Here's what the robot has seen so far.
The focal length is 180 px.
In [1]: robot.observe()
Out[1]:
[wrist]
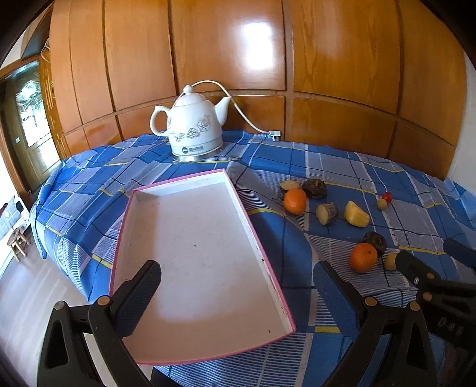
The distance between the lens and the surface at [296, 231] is 23.3 centimeters.
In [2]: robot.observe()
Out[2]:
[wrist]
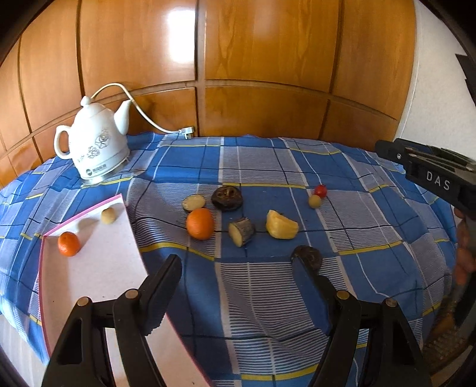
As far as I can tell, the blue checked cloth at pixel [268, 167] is 38.7 centimeters from the camera.
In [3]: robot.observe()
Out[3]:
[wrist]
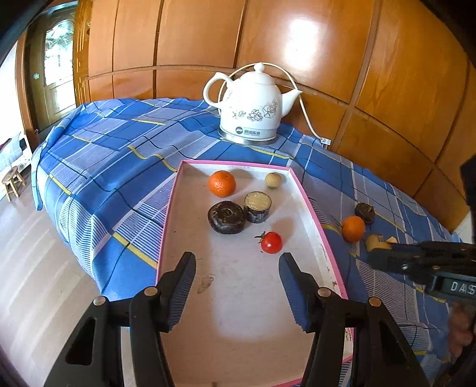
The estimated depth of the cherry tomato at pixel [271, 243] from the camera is 20.2 centimeters.
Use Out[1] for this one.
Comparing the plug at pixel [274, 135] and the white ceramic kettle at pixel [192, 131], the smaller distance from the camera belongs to the white ceramic kettle.
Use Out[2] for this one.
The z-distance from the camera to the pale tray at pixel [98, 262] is 19.8 centimeters.
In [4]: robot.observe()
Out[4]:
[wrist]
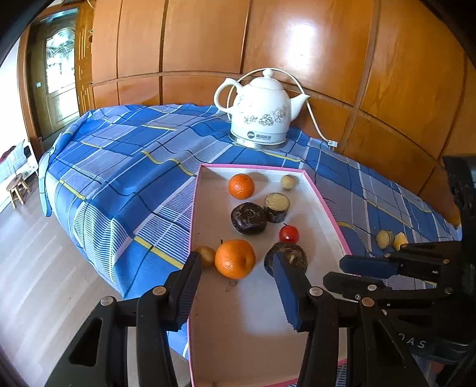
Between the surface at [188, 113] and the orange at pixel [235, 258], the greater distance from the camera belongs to the surface at [188, 113].
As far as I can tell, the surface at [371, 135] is 43.2 centimeters from the camera.
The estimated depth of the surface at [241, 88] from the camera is 37.4 centimeters.
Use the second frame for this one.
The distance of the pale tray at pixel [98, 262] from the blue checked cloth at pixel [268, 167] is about 36.7 centimeters.
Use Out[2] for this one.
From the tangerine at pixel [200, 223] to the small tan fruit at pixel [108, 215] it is 15.7 centimeters.
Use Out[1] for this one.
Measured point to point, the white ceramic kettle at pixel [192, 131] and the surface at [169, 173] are 11.7 centimeters apart.
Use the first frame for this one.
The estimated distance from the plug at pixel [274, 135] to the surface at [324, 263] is 51.3 centimeters.
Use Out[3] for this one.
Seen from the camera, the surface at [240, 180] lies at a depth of 30.5 centimeters.
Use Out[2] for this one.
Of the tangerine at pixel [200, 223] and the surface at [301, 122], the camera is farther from the surface at [301, 122].
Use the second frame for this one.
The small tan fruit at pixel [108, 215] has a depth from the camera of 23.7 centimeters.
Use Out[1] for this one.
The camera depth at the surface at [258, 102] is 50.8 centimeters.
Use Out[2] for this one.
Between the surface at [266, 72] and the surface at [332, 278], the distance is 49.0 centimeters.
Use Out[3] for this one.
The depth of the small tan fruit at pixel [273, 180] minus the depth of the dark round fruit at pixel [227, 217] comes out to 7.4 centimeters.
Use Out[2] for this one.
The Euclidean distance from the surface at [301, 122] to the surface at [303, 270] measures 52.4 centimeters.
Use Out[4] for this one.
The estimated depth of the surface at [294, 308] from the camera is 7.0 centimeters.
